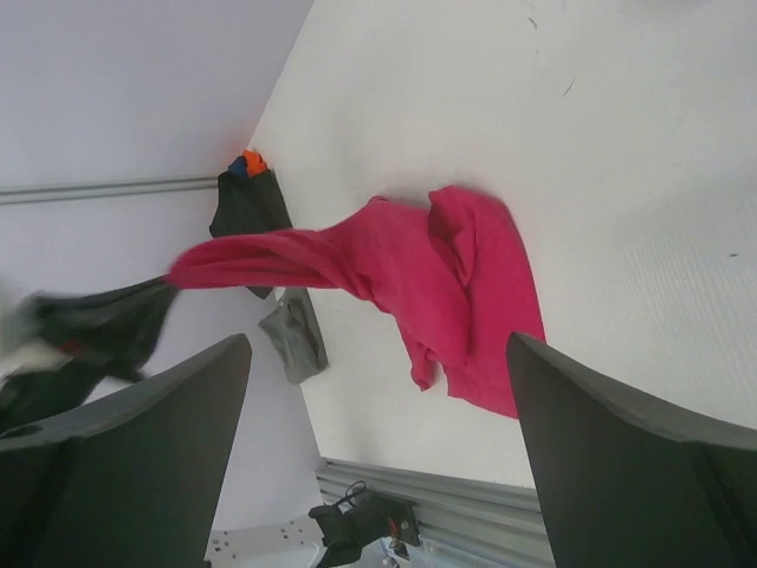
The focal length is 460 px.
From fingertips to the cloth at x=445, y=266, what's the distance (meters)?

0.349 metres

